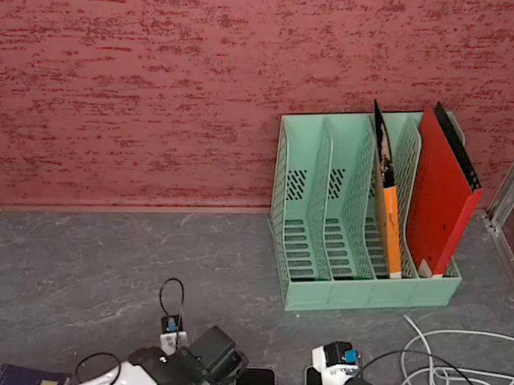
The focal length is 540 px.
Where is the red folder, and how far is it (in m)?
(450, 197), 0.861 m
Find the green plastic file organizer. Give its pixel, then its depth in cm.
(331, 251), 115.5 cm
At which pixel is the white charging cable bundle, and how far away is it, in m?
(443, 371), 0.938 m
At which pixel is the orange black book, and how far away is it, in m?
(389, 218), 0.893 m
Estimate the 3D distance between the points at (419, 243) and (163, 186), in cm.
56.2
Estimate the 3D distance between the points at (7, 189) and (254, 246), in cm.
57.7
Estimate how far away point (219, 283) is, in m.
1.111
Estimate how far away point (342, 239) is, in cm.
118.1
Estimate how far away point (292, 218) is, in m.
1.211
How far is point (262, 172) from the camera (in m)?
1.187
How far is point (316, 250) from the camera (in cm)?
114.4
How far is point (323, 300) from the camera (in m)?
1.045
